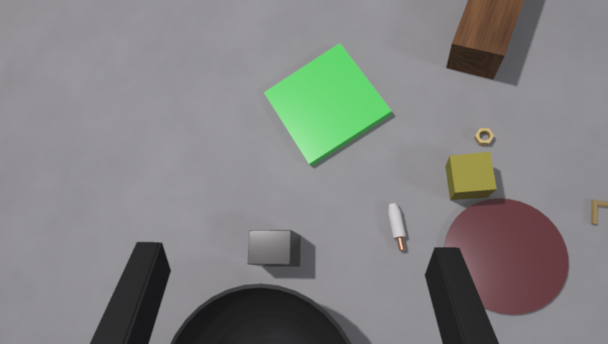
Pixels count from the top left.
Looking at this photo, what's the depth of the tile @ (327, 104) in inches? Round it. Answer: It's roughly 15in from the lens.
Camera distance of the nut @ (485, 132) in inches? Round it. Answer: Estimated at 14in.
How far does pixel (359, 261) lie from the point of view of this shot in inches? Round it. Answer: 13in.
Depth of the coaster @ (510, 254) from the viewer in inches? Round it. Answer: It's 12in away.
Give me the direct distance from pixel (565, 73) to the nut @ (485, 132). Answer in inches. Round it. Answer: I get 3in.
The plug @ (396, 225) is how far from the tile @ (327, 104) in inches? Round it. Answer: I'd say 5in.
Of the block @ (274, 248) and pixel (203, 102), which one is farther from the camera? Answer: That's pixel (203, 102).
